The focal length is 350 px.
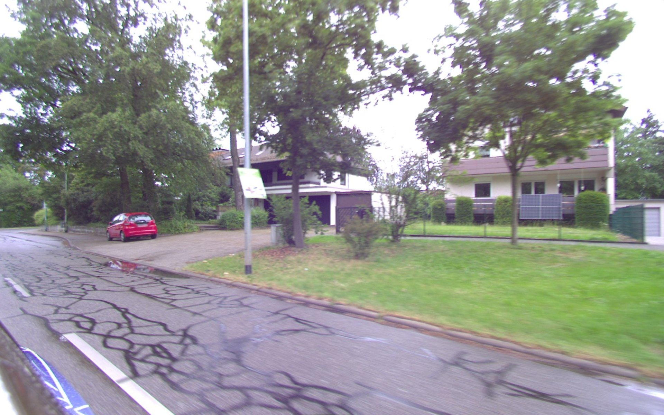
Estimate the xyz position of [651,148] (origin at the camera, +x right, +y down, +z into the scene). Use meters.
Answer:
(34.33, -5.91, 36.52)

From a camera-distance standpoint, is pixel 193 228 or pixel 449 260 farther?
pixel 193 228

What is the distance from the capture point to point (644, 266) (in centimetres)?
761

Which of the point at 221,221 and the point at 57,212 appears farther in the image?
the point at 57,212

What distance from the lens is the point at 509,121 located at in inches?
414

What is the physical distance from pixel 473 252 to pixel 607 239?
6.45 metres

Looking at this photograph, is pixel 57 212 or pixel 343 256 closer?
pixel 343 256

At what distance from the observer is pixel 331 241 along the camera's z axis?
14340mm

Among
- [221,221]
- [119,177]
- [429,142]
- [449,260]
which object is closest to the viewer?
[449,260]

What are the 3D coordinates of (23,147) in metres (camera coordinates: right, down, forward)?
(-19.38, -3.69, 22.06)

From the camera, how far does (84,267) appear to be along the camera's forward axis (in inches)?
412

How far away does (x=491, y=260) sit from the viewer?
8931 mm

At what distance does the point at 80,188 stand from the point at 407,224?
101ft

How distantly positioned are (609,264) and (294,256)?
814cm

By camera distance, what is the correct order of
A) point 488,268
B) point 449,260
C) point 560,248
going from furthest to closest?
point 560,248
point 449,260
point 488,268

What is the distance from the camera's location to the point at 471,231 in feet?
55.4

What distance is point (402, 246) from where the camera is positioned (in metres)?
11.7

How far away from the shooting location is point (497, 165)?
24050mm

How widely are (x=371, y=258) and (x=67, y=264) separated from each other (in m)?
9.80

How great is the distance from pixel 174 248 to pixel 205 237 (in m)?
3.51

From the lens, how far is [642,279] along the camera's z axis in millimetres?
6576

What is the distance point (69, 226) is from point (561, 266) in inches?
1510

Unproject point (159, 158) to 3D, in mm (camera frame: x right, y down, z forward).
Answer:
(-9257, -2550, 19093)
